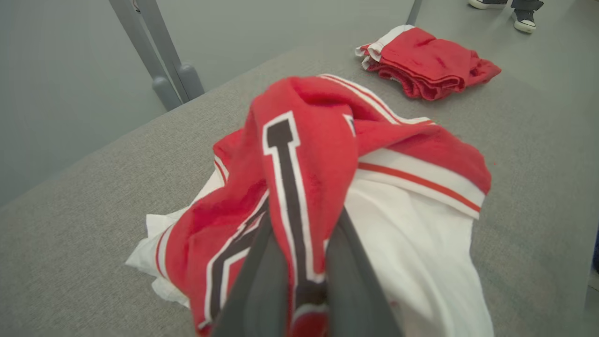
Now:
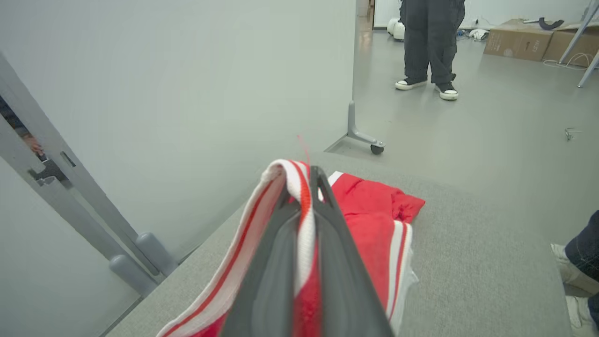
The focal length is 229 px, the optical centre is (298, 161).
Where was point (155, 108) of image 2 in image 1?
out of view
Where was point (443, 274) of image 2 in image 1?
[501, 131]
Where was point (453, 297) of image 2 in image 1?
[507, 149]
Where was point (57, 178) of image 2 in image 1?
out of view
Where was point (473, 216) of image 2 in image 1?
[540, 103]
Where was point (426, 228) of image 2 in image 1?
[493, 96]
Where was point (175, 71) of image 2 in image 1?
out of view
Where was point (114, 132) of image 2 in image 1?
out of view
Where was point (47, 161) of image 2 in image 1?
out of view
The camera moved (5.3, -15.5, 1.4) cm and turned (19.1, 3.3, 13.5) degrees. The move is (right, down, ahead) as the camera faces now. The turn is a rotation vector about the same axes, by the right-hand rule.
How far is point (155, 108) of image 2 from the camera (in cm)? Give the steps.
Same point in image 1: out of view, so can't triangulate
Depth by eye ≈ 51.0 cm
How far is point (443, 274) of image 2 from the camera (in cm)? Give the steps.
Same point in image 1: (501, 131)
Lens distortion: too large to triangulate
Depth by eye ≈ 31.2 cm
